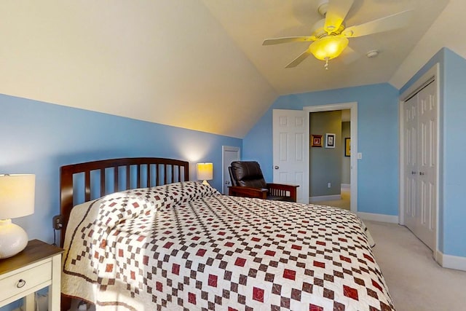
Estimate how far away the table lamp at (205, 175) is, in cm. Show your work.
Edges: (208, 162), (208, 185)
Physical size ≈ 32.4 cm
Size in the image = 185 - 162 = 23 px
Focal length ≈ 220 px
Distance from the camera = focal length · physical size / size in the image = 220 · 32.4 / 23 = 309.9 cm
